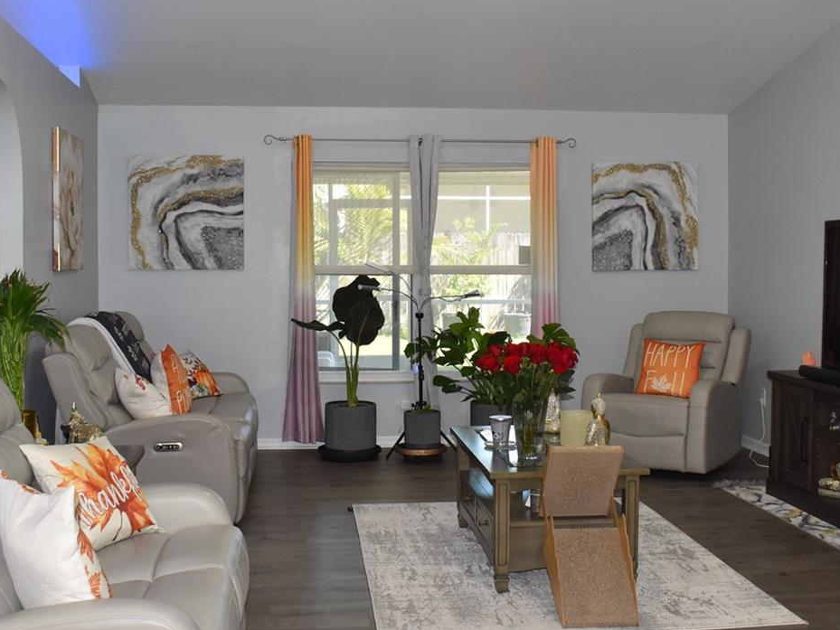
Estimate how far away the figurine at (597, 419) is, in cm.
503.2
